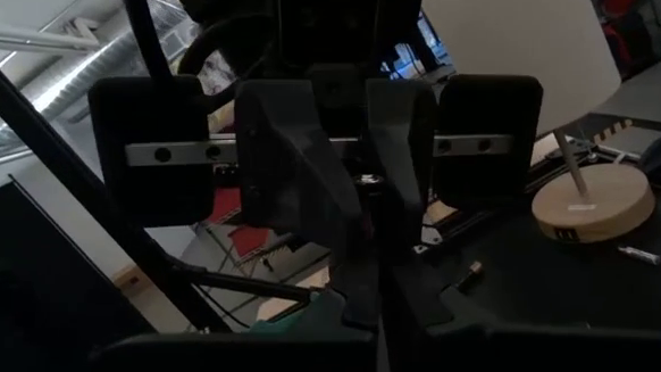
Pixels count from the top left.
Can you tell if pixel (574, 159) is closer to the camera than pixel (605, 18)? Write 1 for yes and 0 for no.
Answer:
1
As seen in the photo, which lies farther from the camera: pixel (409, 234) or pixel (173, 148)?
Answer:
pixel (173, 148)
I'm checking: pixel (94, 38) further than 2500 millimeters from the camera? Write 1 for yes and 0 for no.
Answer:
1
Need depth of pixel (120, 261) from the camera. Give it in mm. Just the number.
Answer:
4330
Estimate how far from the lens pixel (242, 109) is. Give it in mm. Just the number.
Answer:
136
Pixel (120, 261) from pixel (173, 148), distance? Give it in mm. Just the number.
Answer:
4910
